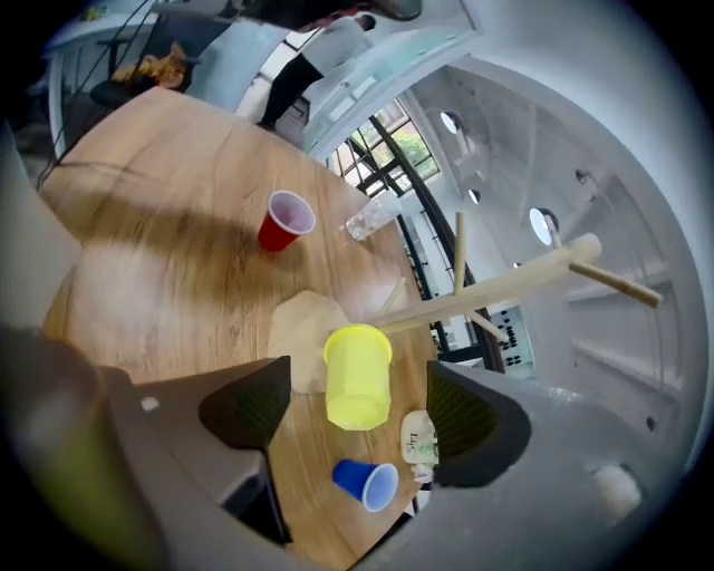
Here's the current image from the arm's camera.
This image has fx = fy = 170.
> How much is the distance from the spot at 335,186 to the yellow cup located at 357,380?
0.539 m
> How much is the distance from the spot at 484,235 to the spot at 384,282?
6.760 m
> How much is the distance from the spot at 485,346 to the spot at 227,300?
0.869 m
